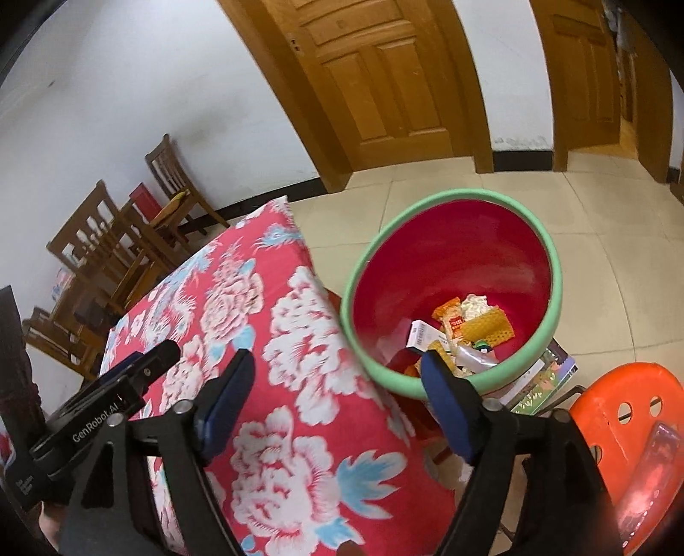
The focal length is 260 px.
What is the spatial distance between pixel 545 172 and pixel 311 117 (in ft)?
4.265

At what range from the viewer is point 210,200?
188.8 centimetres

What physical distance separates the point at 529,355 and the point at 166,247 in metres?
1.703

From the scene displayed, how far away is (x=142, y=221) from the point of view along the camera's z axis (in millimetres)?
1162

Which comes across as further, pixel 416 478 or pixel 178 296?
pixel 178 296

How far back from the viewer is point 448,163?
51.30 inches

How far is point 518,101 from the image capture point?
2.485 feet

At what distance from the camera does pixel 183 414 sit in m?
0.066

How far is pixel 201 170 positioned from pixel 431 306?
6.282 ft

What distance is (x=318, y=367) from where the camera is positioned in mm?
218

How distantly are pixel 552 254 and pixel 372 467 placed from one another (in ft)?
0.774

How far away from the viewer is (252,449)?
18.7 cm

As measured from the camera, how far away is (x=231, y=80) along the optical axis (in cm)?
104.0

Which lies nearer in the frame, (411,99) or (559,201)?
(559,201)

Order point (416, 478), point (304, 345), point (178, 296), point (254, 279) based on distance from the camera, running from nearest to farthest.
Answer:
point (416, 478)
point (304, 345)
point (254, 279)
point (178, 296)

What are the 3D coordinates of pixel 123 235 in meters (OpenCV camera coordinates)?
(-1.172, -0.259, 1.043)

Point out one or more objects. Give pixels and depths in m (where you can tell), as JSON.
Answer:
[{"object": "orange plastic stool", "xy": [620, 432]}, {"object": "orange packet", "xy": [449, 317], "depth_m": 0.425}]

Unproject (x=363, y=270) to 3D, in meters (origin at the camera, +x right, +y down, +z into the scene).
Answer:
(0.030, -0.017, 0.334)
